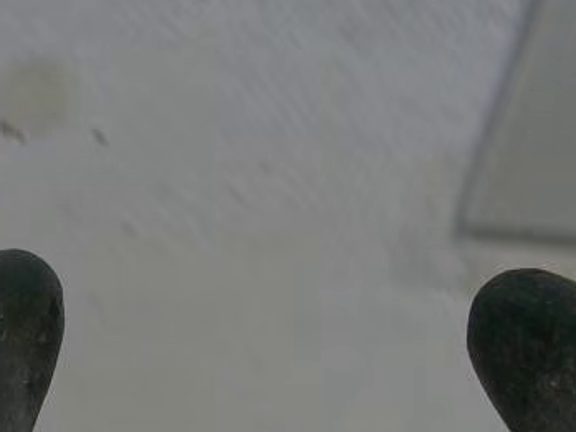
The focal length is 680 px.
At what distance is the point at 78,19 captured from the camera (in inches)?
7.81

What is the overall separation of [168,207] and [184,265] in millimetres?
25

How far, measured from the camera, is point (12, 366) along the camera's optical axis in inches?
3.07

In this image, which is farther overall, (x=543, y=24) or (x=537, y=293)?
(x=543, y=24)

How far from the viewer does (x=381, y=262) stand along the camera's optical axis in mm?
254

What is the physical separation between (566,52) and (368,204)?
0.078m

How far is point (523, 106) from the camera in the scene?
22.9 cm

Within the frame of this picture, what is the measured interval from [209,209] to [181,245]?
18 millimetres

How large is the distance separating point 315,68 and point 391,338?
11.5 centimetres

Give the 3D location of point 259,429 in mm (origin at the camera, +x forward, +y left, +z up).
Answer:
(290, 13, -92)

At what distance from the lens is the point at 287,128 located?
0.734 ft

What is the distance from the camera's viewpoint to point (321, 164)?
232 millimetres

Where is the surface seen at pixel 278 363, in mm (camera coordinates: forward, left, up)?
(272, 4, -59)

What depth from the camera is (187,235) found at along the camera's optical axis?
239 millimetres

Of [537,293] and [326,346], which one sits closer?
[537,293]

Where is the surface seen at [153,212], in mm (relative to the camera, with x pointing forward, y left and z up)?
(233, 47, 1)

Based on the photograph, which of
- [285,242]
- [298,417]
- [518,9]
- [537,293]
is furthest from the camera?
[298,417]

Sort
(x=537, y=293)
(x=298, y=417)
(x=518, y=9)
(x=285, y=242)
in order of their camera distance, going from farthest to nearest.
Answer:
(x=298, y=417)
(x=285, y=242)
(x=518, y=9)
(x=537, y=293)

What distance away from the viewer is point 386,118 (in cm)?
22.6

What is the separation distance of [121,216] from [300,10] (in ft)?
0.298

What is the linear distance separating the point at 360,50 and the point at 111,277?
117 millimetres

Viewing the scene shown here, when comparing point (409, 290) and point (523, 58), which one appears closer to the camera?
point (523, 58)

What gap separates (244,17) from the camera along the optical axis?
0.672 feet
